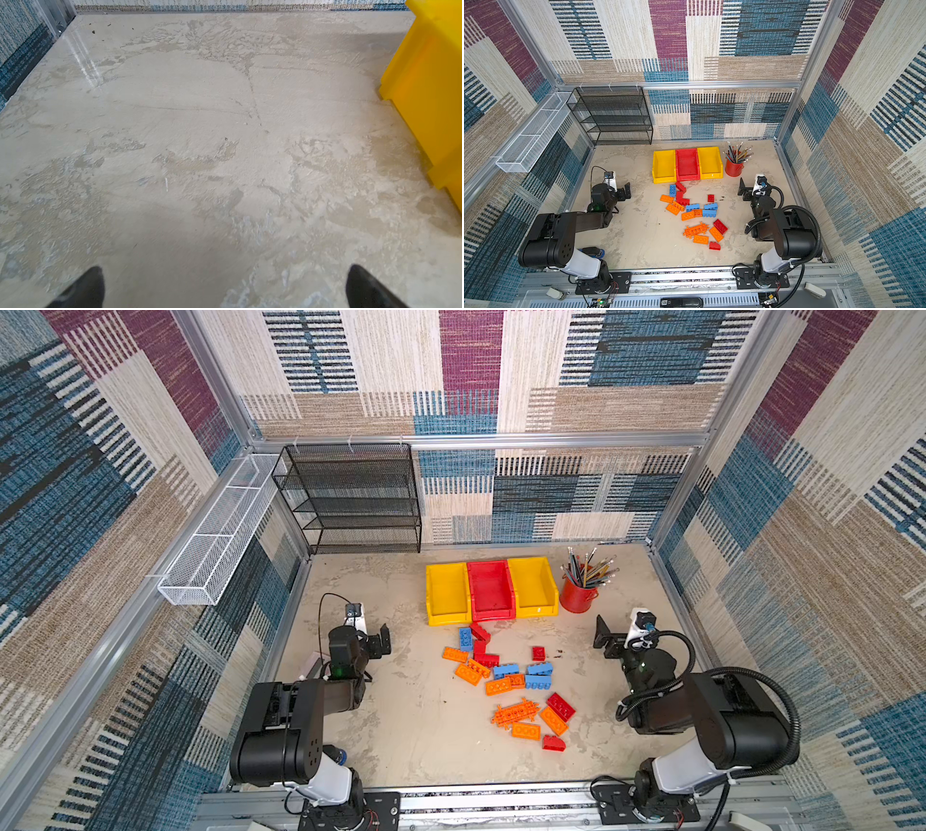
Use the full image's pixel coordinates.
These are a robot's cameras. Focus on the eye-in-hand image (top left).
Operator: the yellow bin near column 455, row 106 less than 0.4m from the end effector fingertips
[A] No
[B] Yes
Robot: B
